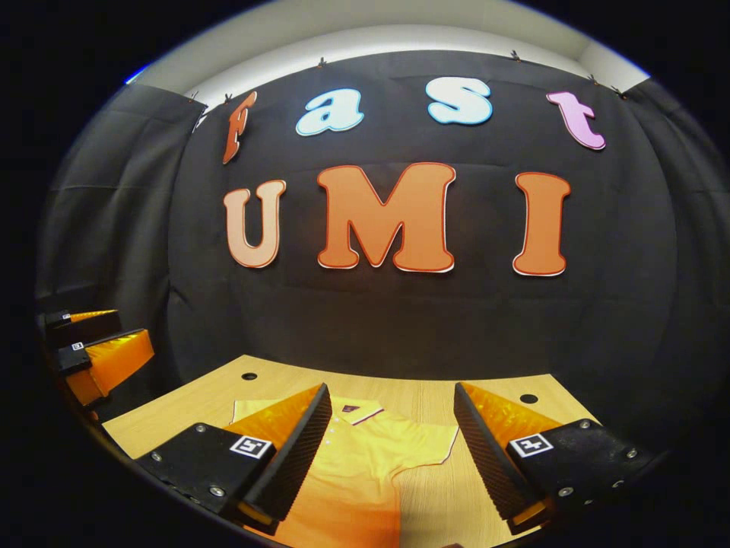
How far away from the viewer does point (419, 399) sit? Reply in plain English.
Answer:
The photo places point (419, 399) at a depth of 0.530 meters.
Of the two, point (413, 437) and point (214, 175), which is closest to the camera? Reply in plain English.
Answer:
Comparing point (413, 437) with point (214, 175), the nearer to the camera is point (413, 437).
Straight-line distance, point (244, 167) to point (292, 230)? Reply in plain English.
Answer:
Point (292, 230) lies at a distance from point (244, 167) of about 0.358 meters.
